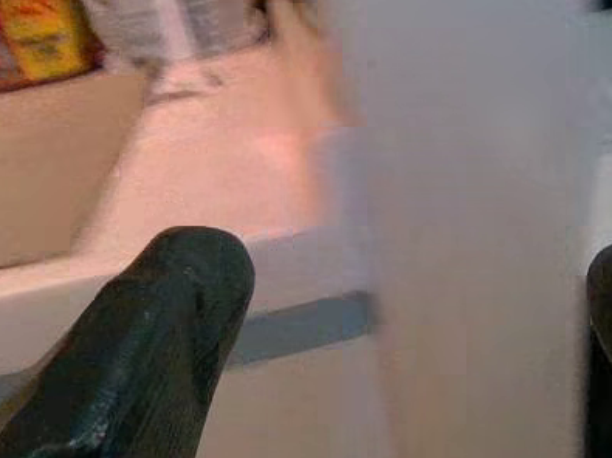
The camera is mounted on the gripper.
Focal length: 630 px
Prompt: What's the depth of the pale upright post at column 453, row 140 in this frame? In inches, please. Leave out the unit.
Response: 8.1

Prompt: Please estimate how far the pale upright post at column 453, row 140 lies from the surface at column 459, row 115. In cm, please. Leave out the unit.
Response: 0.9

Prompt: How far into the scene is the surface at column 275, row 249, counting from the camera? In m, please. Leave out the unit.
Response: 0.213

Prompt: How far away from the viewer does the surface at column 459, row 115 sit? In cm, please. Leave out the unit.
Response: 20.2

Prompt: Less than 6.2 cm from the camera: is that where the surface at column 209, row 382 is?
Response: No

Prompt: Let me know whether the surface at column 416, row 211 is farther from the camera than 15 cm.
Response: Yes

